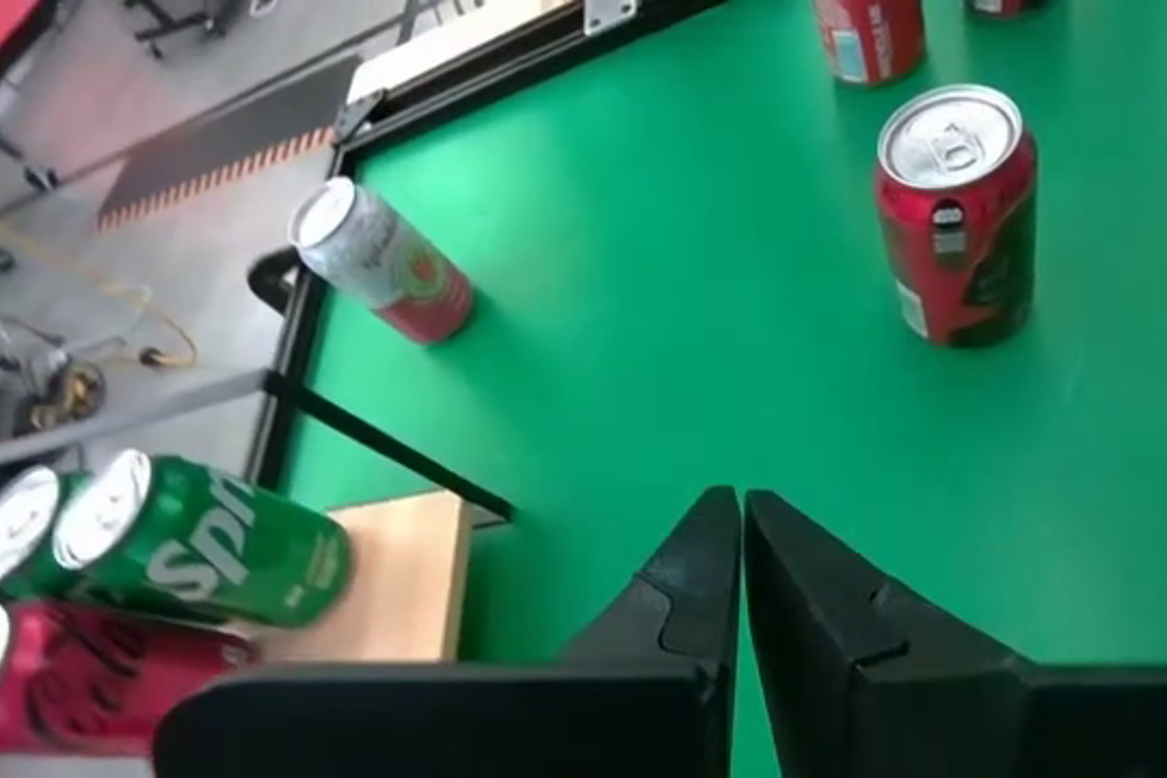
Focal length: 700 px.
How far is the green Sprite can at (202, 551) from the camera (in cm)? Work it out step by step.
Physical size ≈ 6.4 cm
Edges: (183, 606), (230, 476)
Size in the image = √((230 - 183)² + (606 - 476)²) = 138 px
Distance from the camera = focal length · physical size / size in the image = 700 · 6.4 / 138 = 32.5 cm
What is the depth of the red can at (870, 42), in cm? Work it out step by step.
Physical size ≈ 6.4 cm
Edges: (824, 42), (923, 42)
Size in the image = 923 - 824 = 99 px
Distance from the camera = focal length · physical size / size in the image = 700 · 6.4 / 99 = 45.3 cm
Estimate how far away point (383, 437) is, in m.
0.347
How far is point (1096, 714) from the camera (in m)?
0.035
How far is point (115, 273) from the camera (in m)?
2.762
